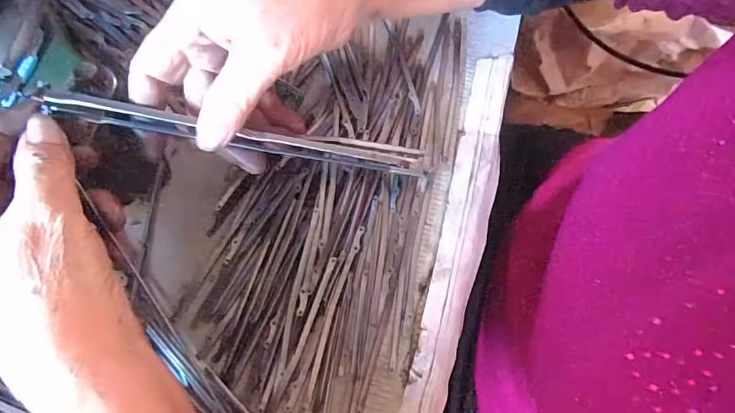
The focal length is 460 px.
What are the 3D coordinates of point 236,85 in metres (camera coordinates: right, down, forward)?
(-0.060, -0.055, 0.211)

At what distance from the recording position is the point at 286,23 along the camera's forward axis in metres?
0.20

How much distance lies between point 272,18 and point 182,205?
127mm

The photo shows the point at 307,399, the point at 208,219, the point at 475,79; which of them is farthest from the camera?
the point at 475,79

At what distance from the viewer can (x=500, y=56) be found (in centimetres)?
29.8

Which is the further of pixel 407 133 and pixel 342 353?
pixel 407 133

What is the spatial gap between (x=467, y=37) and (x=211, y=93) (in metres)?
0.17

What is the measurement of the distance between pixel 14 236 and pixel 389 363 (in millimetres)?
171

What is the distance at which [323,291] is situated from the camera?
246 mm

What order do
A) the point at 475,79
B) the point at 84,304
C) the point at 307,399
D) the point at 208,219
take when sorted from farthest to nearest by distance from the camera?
the point at 475,79 → the point at 208,219 → the point at 307,399 → the point at 84,304

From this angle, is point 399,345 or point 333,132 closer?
point 399,345

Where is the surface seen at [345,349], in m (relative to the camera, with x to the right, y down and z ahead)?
(-0.012, 0.075, 0.242)

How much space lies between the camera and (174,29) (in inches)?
8.29

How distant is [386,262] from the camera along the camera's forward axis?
25.3 centimetres

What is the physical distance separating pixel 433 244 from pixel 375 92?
9.9 centimetres

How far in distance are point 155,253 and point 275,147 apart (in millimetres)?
95

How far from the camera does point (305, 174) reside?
0.26 metres

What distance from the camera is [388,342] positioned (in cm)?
24.4

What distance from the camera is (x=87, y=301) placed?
16.2cm

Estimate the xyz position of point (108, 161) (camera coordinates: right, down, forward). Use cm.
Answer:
(-15.0, -2.6, 26.9)

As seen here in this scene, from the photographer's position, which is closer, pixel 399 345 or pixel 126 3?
pixel 399 345

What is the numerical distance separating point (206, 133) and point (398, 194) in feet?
0.35

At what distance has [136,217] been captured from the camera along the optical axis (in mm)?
267
